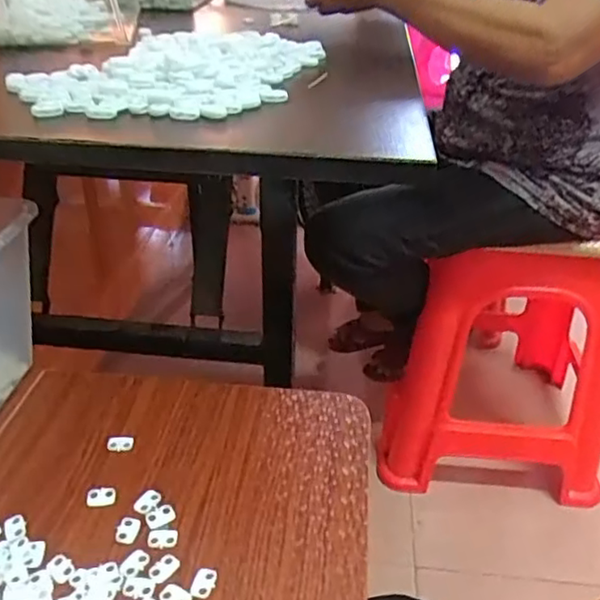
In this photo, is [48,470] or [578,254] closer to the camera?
[48,470]

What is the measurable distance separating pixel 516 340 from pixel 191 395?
102.2cm

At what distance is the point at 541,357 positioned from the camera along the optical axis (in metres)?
1.34

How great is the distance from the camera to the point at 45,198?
680 mm

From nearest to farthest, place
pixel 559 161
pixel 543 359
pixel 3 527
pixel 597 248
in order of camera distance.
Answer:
pixel 3 527 → pixel 559 161 → pixel 597 248 → pixel 543 359

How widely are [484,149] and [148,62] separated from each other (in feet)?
1.59

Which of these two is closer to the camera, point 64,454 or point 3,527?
point 3,527

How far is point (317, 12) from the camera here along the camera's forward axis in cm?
77.6

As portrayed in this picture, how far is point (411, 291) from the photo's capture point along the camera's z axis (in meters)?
0.94

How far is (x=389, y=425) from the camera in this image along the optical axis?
1.14 metres

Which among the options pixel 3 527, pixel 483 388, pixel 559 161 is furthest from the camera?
pixel 483 388

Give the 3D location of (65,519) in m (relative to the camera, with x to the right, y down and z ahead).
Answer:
(-0.158, 0.148, 0.417)

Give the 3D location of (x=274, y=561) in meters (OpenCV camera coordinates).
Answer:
(-0.016, 0.168, 0.396)

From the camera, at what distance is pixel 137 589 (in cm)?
37.5

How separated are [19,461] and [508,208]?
2.130ft

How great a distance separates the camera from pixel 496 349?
144.6cm

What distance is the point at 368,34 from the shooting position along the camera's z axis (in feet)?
2.68

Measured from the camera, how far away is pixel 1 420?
1.598 ft

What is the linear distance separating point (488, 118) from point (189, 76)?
48.5cm

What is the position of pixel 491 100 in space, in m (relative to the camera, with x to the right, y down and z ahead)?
(0.262, -0.273, 0.845)

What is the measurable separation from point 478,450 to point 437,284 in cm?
30.1

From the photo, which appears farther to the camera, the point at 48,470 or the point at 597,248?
the point at 597,248

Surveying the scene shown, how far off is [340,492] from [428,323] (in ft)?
1.94
